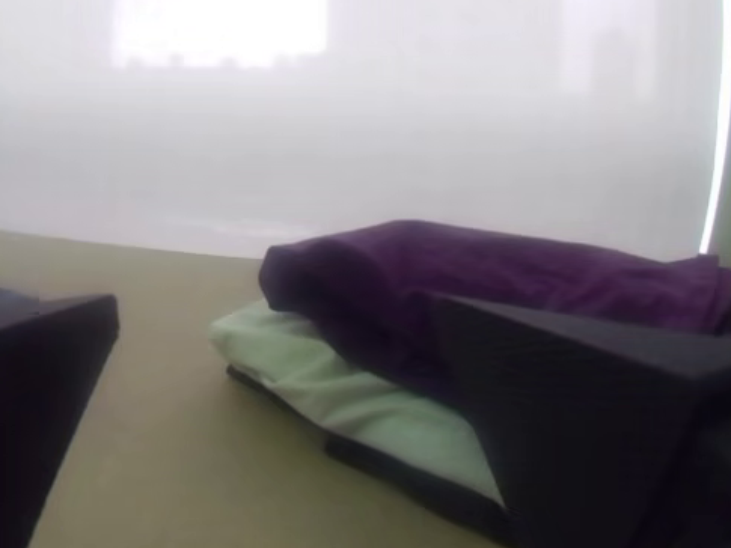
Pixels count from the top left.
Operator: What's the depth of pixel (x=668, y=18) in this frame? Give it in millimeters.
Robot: 591
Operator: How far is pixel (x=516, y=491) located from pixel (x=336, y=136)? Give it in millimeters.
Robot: 602
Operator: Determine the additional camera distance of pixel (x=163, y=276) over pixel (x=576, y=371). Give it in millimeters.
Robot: 425
